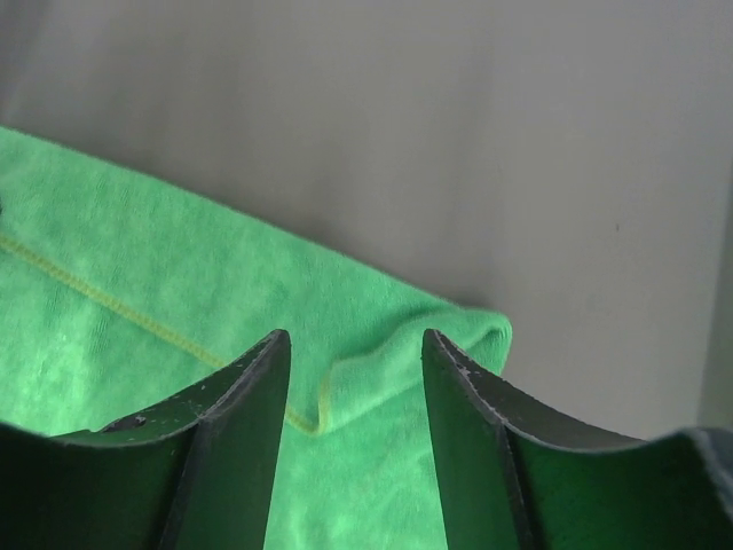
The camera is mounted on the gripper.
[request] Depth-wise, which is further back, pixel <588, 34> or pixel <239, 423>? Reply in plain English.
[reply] Pixel <588, 34>, by depth.
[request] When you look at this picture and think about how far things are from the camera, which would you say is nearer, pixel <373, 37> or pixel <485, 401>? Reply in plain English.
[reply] Pixel <485, 401> is closer to the camera.
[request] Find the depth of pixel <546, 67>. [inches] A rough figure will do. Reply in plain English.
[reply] It's roughly 10 inches from the lens.
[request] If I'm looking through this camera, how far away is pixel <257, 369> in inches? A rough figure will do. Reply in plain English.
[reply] Around 4 inches.
